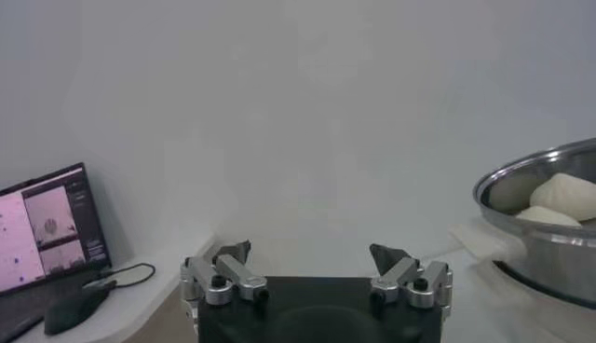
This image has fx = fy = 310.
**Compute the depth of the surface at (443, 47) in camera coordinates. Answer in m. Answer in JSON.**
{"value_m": 0.618}

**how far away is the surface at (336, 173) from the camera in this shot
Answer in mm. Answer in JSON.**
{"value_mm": 678}

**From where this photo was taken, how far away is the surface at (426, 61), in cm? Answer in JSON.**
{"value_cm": 62.6}

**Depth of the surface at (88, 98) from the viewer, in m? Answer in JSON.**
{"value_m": 0.700}

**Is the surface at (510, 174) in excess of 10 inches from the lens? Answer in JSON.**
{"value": true}

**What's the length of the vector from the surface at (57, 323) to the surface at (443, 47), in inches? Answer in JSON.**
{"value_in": 32.4}

